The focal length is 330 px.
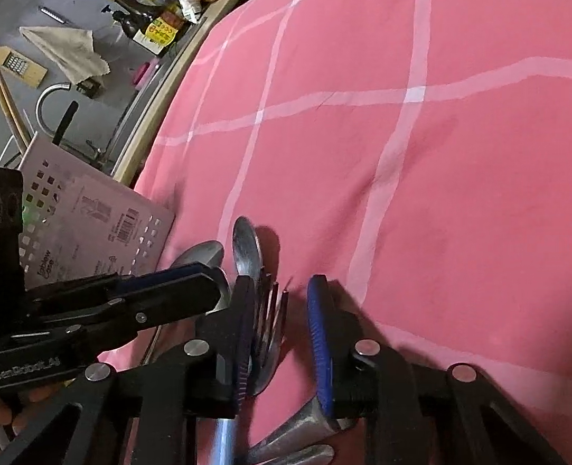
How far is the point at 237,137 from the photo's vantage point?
0.201 m

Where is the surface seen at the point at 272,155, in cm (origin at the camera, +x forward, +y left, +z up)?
(16.8, 0.7, 4.0)

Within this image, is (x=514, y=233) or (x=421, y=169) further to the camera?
(x=421, y=169)

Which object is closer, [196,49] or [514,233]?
[514,233]

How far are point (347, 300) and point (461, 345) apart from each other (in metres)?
0.042

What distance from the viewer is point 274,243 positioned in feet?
0.471

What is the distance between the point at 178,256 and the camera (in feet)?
0.688

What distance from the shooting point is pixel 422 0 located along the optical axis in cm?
12.2

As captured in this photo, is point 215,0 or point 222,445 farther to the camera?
point 215,0

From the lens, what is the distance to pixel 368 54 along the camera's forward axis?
0.138 metres

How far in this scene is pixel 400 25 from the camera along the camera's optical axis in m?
0.129

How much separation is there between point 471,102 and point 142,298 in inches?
5.86

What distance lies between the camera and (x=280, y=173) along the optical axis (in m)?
0.158

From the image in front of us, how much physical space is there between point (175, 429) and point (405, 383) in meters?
0.050

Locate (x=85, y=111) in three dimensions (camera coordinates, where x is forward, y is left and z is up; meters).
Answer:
(0.818, 0.622, 0.361)

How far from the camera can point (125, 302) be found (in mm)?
121

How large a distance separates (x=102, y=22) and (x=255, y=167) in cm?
105.5

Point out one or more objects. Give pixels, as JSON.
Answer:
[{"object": "shelf", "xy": [205, 29]}]
